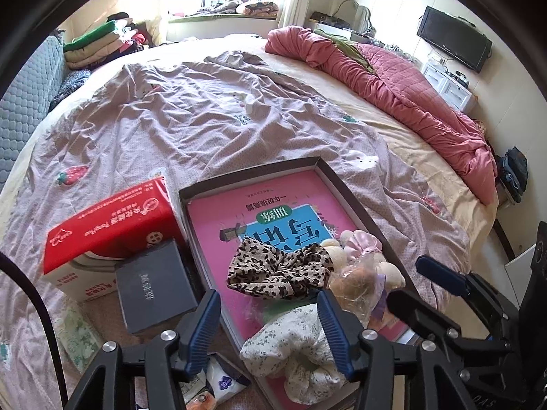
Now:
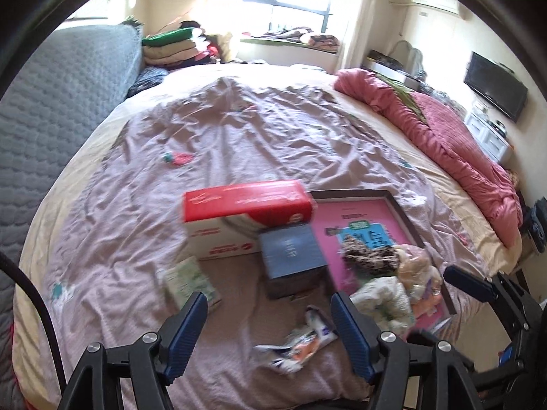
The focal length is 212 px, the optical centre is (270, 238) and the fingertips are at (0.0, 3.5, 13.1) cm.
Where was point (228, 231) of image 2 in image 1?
[86, 273]
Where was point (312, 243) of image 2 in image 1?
[175, 273]
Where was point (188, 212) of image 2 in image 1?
[46, 260]
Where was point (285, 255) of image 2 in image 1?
[143, 298]
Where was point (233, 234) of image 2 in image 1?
[93, 275]
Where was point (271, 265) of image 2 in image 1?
[126, 316]
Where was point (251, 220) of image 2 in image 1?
[99, 257]
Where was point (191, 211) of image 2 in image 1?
[49, 257]
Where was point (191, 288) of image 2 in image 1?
[74, 343]
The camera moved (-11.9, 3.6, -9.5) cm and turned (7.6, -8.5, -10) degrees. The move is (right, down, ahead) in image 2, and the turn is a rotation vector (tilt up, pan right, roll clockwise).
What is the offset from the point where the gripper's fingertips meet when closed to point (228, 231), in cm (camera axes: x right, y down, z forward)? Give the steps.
Match in image 1: (86, 273)
Lens distortion: too large to triangulate
Depth by eye ≈ 27.3 cm
Right of the camera = (x - centre x) · depth / focal length = (228 - 270) · 27.3 / 212 = -5.4 cm
Down from the camera = (y - centre y) · depth / focal length = (231 - 238) · 27.3 / 212 = -0.9 cm
Offset = (right, down, depth) - fingertips = (-5.4, -0.9, 27.3) - (0.0, 3.5, 13.1) = (-5.4, -4.4, 14.2) cm
Between the fingers? no
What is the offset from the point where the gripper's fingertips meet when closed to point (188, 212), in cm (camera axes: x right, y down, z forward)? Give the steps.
Match in image 1: (46, 260)
Lens distortion: too large to triangulate
Depth by eye ≈ 25.8 cm
Right of the camera ≈ -10.7 cm
Down from the camera ≈ -3.4 cm
Offset = (right, down, depth) - fingertips = (-10.7, -3.4, 25.8) - (0.0, 3.5, 13.1) = (-10.7, -6.9, 12.7) cm
Between the fingers? no
